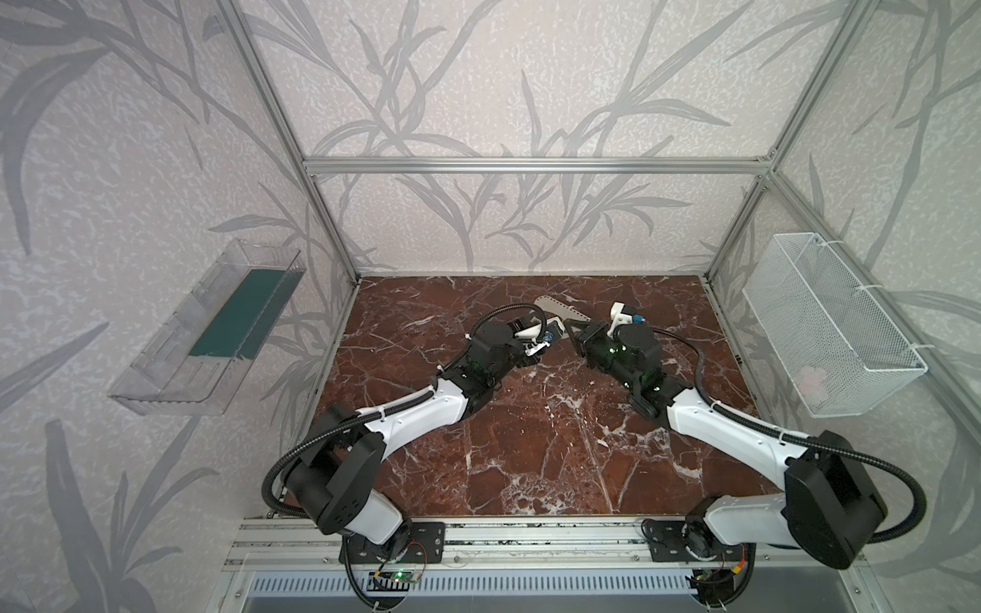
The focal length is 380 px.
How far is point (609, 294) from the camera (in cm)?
119.6
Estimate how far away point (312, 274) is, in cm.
105.8
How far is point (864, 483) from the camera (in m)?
0.443
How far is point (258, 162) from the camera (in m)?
0.832
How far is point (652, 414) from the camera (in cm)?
61.4
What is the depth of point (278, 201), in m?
0.901
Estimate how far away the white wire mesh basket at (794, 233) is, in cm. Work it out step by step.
Physical size ≈ 9.6 cm
Endpoints: (772, 234), (815, 232)
Apparent size = √((815 − 772)² + (234 − 232)²) = 43 px
Depth = focal length × physical size ÷ apparent size = 380 × 9.6 ÷ 43 = 84.8 cm
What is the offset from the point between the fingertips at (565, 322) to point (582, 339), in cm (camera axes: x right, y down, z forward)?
1.9, 2.9, -10.3
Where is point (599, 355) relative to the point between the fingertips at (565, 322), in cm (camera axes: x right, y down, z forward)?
5.2, 5.9, -9.8
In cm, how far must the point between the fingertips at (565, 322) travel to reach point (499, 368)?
19.7
